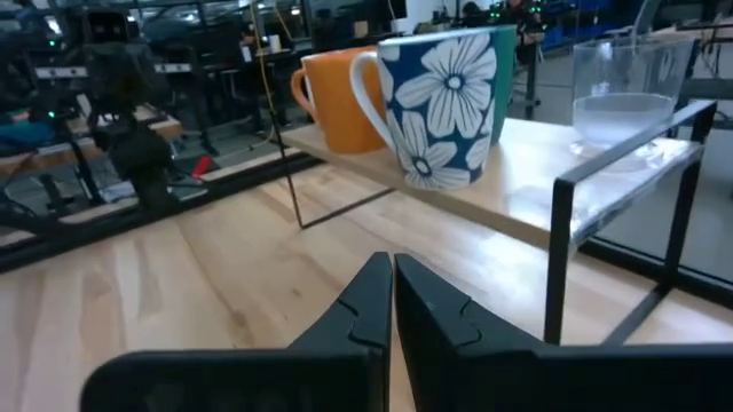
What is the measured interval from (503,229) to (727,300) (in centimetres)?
25.5

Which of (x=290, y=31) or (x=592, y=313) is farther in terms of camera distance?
(x=290, y=31)

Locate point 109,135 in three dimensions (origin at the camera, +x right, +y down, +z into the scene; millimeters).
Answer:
(-394, -106, 572)

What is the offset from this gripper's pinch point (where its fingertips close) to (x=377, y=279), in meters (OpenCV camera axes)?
(-0.008, -0.001, -0.025)

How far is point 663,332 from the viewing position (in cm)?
31.0

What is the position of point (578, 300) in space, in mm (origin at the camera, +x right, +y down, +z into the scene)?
(206, 92, 355)

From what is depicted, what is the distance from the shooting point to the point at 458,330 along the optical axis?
62mm

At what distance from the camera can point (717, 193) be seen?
6.769ft

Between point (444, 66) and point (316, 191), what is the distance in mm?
486

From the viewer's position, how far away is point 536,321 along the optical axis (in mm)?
340

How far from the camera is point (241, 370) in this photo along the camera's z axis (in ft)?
0.111

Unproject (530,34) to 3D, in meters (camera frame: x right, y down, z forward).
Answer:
(1.548, -1.572, 3.432)

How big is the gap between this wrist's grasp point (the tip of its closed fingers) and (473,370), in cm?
5.7

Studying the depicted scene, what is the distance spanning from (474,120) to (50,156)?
64.25 inches

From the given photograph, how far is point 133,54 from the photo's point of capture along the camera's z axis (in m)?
0.477

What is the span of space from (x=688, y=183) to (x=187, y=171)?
2.582 ft

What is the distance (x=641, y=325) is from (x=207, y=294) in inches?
17.56

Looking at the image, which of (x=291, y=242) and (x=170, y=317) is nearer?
(x=170, y=317)

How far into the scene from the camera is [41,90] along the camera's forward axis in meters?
0.429

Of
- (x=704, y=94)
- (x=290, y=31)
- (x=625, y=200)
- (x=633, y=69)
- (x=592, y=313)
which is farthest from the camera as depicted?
(x=290, y=31)

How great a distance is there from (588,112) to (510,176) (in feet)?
0.276

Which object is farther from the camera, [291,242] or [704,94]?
[704,94]

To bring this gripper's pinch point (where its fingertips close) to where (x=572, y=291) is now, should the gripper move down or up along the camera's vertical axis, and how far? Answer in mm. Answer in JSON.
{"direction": "down", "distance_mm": 68}

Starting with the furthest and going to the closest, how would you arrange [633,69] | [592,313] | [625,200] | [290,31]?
[290,31] → [592,313] → [633,69] → [625,200]

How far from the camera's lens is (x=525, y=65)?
3638mm

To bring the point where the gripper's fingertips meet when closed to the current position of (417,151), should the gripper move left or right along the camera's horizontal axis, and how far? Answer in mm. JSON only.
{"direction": "right", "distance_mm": 27}

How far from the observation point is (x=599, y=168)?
7.83 inches
